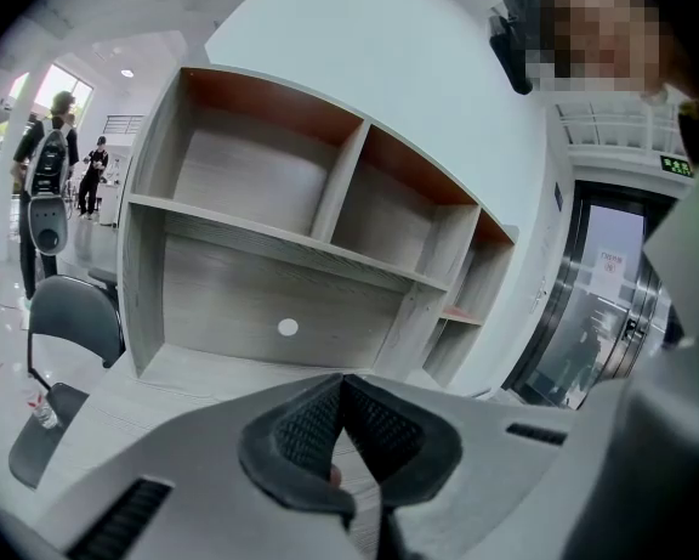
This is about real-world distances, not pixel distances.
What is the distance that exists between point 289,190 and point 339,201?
0.155m

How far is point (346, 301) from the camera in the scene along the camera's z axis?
1.541 feet

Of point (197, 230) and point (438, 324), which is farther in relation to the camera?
point (438, 324)

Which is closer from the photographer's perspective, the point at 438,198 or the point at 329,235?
the point at 329,235

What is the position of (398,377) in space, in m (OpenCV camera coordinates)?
(0.138, 0.269, 0.462)

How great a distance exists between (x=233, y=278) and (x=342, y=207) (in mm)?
286

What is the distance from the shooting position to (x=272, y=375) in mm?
399

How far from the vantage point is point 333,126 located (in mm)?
272

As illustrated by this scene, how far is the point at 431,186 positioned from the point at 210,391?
2.160ft

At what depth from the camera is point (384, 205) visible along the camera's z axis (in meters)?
0.424

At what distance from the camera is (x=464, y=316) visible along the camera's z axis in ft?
1.557

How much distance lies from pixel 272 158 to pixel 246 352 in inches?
18.03

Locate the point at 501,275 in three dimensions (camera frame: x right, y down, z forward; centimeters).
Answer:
(48.8, -2.0, 49.2)

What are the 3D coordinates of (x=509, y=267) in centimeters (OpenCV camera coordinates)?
(50.9, -4.3, 48.0)

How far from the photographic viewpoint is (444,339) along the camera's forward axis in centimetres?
62.7

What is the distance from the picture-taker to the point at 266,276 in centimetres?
38.0

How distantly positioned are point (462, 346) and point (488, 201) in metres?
0.533

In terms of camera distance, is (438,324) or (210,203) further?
(438,324)

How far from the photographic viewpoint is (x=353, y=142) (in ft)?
0.816

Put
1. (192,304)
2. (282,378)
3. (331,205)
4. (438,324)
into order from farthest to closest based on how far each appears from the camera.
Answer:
(438,324) > (282,378) > (192,304) > (331,205)

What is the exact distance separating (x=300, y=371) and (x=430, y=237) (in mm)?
515

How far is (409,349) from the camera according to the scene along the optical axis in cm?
45.6

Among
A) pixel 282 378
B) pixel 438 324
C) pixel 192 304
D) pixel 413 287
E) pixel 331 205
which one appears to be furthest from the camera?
pixel 438 324
